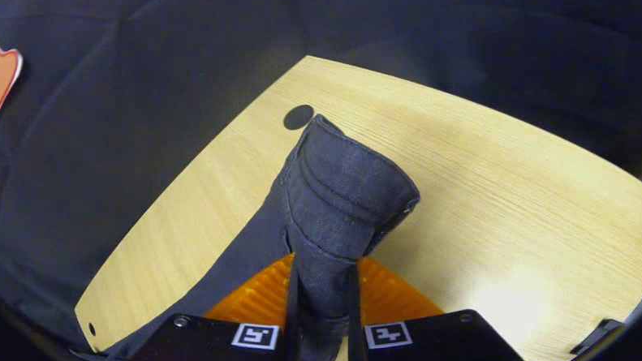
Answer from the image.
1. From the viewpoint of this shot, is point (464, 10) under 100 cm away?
yep
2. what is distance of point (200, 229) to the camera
about 33.7 cm
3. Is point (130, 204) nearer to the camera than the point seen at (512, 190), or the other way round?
the point seen at (512, 190)
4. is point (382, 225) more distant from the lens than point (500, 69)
nope
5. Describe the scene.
A gripper with orange fingers and black-and-white square markers is holding a piece of dark blue fabric, which looks like denim. The fabric lies over a light wooden board or tabletop with a round dark spot near one corner. Dark cloth surrounds the wooden surface.
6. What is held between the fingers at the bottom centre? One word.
Fabric
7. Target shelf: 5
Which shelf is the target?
Shelf 5
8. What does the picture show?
A gripper with orange fingers grasps dark blue fabric over a light wooden surface.
